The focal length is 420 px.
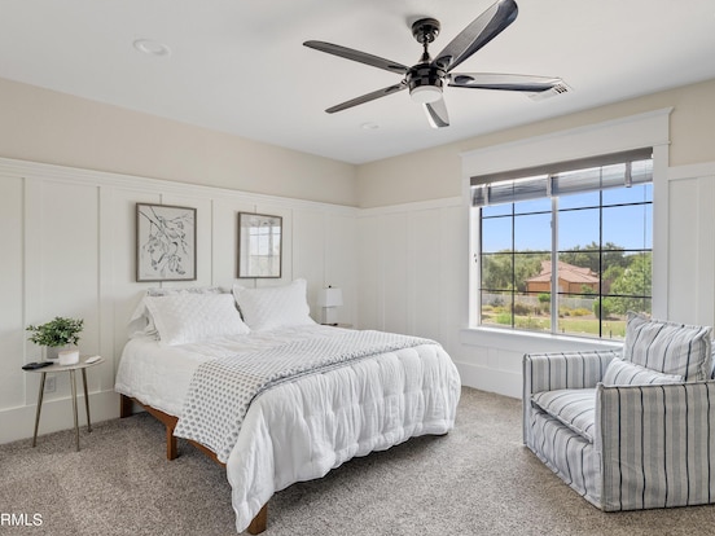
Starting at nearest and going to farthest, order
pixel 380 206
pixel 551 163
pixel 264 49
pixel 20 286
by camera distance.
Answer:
pixel 264 49 < pixel 20 286 < pixel 551 163 < pixel 380 206

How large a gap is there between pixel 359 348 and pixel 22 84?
122 inches

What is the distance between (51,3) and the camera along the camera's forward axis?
2.13 m

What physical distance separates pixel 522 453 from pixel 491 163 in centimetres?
266

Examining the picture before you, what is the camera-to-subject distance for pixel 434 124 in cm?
279

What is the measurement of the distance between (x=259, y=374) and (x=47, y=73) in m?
2.61

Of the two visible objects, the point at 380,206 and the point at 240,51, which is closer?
the point at 240,51

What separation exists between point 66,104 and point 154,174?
78 cm

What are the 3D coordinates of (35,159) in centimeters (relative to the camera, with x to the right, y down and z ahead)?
(-240, -81, 314)

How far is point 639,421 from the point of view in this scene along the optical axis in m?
2.12

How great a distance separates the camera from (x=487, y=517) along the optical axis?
2.10 metres

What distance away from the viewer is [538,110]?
3549 millimetres

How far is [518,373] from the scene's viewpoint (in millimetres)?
3960

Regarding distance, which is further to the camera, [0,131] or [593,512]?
[0,131]

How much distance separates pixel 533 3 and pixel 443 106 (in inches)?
26.9

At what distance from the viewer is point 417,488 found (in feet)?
7.79

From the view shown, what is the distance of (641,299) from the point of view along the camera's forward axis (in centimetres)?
339

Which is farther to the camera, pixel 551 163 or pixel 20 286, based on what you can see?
pixel 551 163

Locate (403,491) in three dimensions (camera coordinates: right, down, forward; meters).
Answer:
(0.26, 1.27, 2.35)

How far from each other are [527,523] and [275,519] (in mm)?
1257

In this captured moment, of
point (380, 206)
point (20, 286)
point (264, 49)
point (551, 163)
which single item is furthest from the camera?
point (380, 206)

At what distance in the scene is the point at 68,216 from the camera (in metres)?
3.27

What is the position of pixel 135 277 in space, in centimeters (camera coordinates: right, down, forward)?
(-191, 8, 360)
